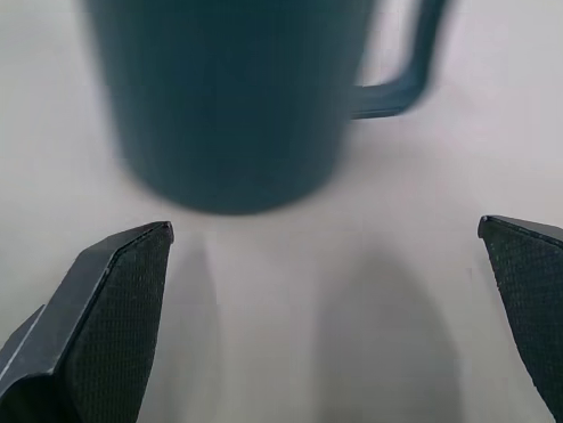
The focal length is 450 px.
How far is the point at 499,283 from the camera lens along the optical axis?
0.309 ft

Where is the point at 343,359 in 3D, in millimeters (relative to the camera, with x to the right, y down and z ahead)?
(14, 34, 104)

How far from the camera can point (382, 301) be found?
0.373ft

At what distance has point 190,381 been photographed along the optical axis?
0.318 ft

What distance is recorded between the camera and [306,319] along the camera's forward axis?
0.109 m

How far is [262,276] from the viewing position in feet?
0.382

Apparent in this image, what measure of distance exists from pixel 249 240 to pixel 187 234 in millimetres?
17

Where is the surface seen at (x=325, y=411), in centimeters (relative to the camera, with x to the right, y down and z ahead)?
(0.9, 4.3, 9.6)

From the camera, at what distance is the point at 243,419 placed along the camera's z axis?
0.093m

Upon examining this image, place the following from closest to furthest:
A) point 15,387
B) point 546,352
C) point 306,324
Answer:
point 15,387 → point 546,352 → point 306,324

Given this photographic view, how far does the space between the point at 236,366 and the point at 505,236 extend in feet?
0.210

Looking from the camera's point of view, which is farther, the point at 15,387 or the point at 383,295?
the point at 383,295

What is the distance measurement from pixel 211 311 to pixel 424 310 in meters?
0.053

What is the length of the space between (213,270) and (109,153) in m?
0.054

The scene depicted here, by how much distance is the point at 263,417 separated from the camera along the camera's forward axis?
3.68 inches

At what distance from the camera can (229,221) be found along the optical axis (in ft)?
0.416

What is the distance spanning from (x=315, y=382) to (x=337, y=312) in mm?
19

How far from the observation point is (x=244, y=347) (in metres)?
0.103

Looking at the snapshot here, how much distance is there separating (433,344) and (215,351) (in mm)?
52

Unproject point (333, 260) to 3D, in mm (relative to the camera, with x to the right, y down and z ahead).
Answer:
(14, 13, 121)

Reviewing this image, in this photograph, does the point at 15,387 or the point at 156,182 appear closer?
the point at 15,387

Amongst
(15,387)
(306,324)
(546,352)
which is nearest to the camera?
(15,387)
